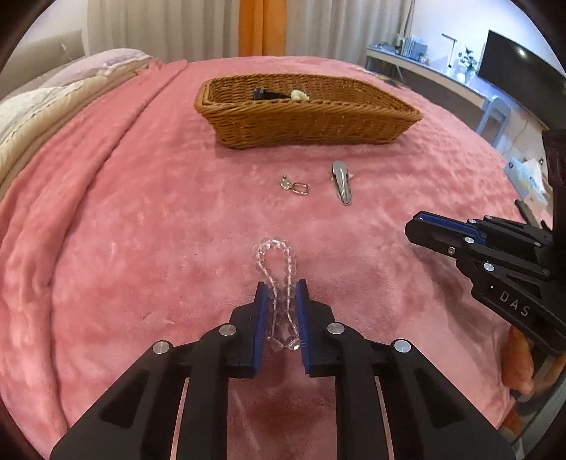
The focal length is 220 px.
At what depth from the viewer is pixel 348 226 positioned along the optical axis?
0.531 ft

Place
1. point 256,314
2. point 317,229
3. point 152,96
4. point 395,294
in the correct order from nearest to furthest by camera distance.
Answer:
point 256,314 → point 395,294 → point 317,229 → point 152,96

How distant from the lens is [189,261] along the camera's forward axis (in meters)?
0.134

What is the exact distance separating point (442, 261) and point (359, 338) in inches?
4.98

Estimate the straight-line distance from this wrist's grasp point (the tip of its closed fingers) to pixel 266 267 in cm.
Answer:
1.8

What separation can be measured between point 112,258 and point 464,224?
25.7 cm

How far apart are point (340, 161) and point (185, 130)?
21.5 centimetres

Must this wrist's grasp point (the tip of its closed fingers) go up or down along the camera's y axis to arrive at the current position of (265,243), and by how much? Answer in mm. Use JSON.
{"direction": "up", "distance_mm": 29}

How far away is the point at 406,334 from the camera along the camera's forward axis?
108mm

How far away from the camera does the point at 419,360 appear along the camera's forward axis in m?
0.057

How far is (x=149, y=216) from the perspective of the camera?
0.157m

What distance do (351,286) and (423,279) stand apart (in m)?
0.060

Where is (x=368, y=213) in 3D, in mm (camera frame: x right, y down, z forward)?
(71, -17, 171)

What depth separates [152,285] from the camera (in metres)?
0.120

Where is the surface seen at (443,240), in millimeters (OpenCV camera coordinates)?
(102, 4, 111)

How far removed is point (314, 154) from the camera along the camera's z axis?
0.225 meters

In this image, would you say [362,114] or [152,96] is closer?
[362,114]

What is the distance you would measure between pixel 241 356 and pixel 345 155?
0.749 feet

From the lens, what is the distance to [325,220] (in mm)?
164

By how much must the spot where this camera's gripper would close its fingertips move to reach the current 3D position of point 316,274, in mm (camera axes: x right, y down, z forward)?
(21, -10, 4)

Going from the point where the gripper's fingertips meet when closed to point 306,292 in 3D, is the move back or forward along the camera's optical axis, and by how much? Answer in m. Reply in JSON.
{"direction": "back", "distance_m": 0.021}

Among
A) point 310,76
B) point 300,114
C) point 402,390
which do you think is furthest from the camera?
point 310,76

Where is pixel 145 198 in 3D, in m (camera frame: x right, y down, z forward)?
(-0.126, -0.033, 0.169)

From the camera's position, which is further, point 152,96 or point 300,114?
point 152,96

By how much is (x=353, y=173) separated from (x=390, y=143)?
0.120m

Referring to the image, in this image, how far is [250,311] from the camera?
9.3cm

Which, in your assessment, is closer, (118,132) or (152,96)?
(118,132)
